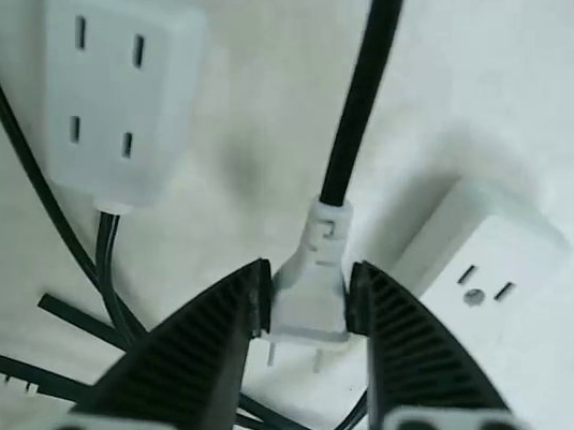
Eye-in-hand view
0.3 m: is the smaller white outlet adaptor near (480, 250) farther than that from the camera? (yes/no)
No
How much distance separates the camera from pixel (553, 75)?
0.121 m
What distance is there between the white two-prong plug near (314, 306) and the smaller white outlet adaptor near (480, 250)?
0.045 m
